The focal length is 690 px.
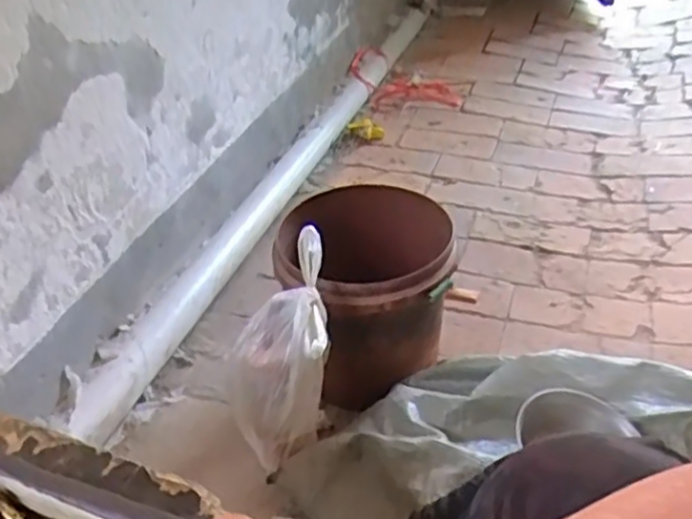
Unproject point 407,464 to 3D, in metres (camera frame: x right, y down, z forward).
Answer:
(0.071, 0.238, 0.799)

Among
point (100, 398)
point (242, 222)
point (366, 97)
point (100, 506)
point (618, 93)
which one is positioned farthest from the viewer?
point (618, 93)

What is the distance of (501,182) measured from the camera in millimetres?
1525

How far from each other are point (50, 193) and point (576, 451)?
722 mm

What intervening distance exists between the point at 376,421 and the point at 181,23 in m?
0.646

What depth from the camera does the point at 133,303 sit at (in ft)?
3.554

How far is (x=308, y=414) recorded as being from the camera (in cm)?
88.3

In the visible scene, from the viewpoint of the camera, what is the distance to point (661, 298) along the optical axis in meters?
1.201

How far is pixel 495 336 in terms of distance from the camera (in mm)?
1167

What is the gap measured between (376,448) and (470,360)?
20.0 centimetres

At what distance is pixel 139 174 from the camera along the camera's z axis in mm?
1037

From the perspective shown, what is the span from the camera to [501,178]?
153.6 centimetres

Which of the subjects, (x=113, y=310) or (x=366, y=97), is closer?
(x=113, y=310)

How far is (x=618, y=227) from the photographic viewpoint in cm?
139.0

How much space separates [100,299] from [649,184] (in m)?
1.147

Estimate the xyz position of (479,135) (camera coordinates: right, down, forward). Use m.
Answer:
(0.318, -0.294, 1.635)

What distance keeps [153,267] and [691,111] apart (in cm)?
141.0

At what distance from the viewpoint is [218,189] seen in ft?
4.114

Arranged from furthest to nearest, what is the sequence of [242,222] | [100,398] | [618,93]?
[618,93]
[242,222]
[100,398]

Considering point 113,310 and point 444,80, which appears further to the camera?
point 444,80

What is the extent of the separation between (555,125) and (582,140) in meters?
0.083

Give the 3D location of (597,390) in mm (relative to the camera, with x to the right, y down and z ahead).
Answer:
(317, 166, 868)
